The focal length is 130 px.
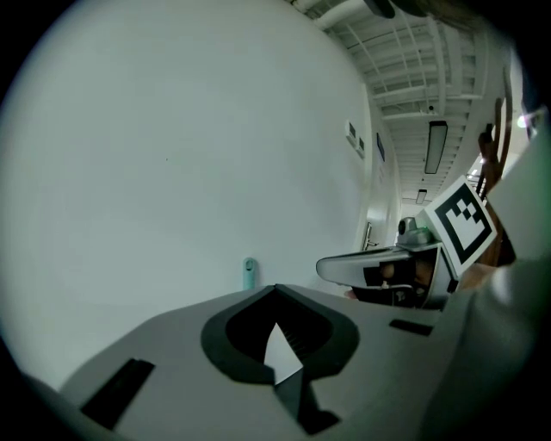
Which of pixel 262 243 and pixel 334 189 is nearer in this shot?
pixel 262 243

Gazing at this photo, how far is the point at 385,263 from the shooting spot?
9.5 cm

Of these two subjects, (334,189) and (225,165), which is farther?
(334,189)

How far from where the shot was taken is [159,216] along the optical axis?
0.14 metres

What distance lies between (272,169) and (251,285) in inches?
9.15

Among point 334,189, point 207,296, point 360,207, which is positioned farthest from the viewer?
point 360,207

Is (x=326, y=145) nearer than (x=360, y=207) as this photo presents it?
Yes

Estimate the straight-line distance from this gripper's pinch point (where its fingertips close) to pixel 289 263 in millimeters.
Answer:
211

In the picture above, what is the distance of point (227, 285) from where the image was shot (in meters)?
0.22

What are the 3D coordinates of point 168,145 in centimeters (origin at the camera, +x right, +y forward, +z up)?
(-14.6, 13.1, 10.2)

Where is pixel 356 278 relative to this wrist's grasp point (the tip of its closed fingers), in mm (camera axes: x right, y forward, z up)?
(75, 5, -7)

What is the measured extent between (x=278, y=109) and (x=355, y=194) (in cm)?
46.8

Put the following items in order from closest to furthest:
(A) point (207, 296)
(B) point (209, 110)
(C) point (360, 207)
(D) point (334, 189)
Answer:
(B) point (209, 110) < (A) point (207, 296) < (D) point (334, 189) < (C) point (360, 207)

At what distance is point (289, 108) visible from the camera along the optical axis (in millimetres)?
241

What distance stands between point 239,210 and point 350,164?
47.8 centimetres

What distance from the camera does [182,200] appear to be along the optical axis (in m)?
0.16

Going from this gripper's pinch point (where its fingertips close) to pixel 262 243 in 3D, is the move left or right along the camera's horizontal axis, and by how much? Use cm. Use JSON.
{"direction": "left", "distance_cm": 3.6}

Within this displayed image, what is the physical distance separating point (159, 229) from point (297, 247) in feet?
0.93

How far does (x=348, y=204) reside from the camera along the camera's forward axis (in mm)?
475

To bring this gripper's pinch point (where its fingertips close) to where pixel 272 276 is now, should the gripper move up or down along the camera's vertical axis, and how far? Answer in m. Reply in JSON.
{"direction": "down", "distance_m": 0.074}

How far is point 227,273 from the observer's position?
215mm

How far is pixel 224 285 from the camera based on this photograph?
21.3cm

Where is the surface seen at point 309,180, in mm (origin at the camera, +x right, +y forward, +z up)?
(83, 311, 100)

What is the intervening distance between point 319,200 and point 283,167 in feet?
0.49

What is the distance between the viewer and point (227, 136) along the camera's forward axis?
0.18 metres

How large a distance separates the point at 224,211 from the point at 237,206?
0.02m

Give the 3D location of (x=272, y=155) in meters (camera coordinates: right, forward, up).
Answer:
(-0.007, 0.235, 0.126)
